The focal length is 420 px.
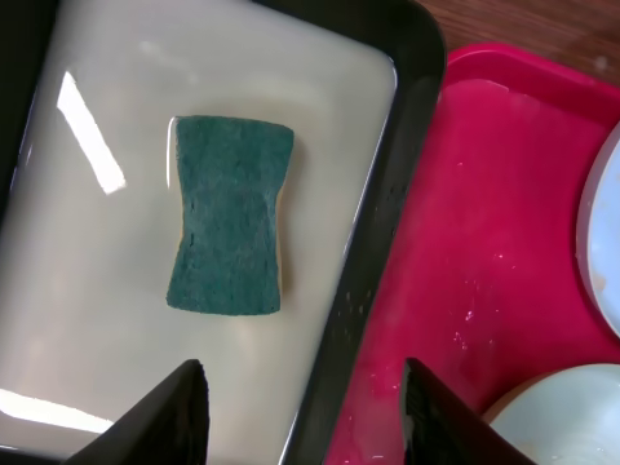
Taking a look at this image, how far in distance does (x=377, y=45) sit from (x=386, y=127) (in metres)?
0.041

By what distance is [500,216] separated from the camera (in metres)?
0.239

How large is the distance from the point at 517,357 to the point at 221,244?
0.187m

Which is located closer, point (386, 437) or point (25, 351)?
point (25, 351)

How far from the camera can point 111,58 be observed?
202 mm

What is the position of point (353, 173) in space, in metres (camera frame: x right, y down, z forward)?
(0.023, -0.031, 0.223)

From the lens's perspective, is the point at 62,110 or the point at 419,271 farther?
the point at 419,271

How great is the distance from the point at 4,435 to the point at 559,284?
314 mm

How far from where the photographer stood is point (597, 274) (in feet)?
0.798

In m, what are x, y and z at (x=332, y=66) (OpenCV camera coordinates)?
(0.012, -0.086, 0.217)

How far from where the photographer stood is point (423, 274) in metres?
0.236

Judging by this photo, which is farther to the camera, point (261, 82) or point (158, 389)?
point (261, 82)

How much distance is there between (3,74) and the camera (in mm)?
176

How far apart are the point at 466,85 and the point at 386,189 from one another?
80 millimetres

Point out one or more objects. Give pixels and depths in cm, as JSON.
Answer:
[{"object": "green sponge", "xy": [225, 212], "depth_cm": 18.9}]

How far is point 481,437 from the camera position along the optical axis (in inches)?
2.42

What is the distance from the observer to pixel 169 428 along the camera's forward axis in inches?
2.79

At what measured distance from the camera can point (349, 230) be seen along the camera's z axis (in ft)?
0.738
